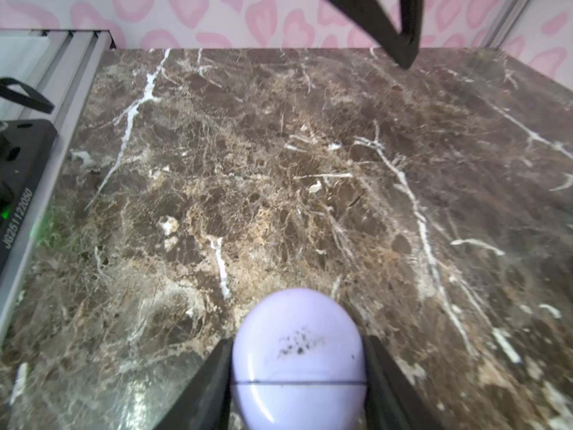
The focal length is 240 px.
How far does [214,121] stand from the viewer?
0.825 ft

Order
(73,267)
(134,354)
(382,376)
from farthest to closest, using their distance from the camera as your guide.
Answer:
(73,267) > (134,354) > (382,376)

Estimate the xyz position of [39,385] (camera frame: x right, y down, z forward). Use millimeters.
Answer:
(-118, 76, 118)

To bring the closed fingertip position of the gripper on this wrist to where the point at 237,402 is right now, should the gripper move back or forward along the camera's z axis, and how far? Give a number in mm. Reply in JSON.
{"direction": "back", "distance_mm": 17}

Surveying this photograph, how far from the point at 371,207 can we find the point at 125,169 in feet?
0.68

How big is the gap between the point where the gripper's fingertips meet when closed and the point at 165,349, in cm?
7.8

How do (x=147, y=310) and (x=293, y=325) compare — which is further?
(x=147, y=310)

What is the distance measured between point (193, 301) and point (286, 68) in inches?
12.23

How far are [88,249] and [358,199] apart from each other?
0.20 m

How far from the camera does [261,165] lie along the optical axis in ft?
0.72

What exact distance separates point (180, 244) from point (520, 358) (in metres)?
0.22

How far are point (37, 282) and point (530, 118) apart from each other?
21.00 inches

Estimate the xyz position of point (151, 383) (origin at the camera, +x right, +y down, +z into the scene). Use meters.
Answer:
(-0.067, 0.078, 0.121)

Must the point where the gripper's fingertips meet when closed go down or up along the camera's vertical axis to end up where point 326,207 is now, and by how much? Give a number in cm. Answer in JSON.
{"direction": "up", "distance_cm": 5.6}

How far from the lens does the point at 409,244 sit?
0.18 metres

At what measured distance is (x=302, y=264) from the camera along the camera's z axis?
0.17m

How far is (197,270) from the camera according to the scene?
15.7cm

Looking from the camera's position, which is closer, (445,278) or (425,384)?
(425,384)

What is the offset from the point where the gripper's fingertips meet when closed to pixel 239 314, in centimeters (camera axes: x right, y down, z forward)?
(-3.1, 0.4, 4.8)

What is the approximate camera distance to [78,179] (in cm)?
19.3

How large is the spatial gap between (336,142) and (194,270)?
6.99 inches

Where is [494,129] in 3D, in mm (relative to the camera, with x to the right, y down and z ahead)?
(258, -99, 291)

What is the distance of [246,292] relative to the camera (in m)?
0.15

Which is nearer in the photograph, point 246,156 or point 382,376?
point 382,376

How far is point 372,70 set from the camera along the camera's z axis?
1.185ft

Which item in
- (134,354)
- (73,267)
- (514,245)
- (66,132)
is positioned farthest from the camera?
(66,132)

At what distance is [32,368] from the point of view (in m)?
0.12
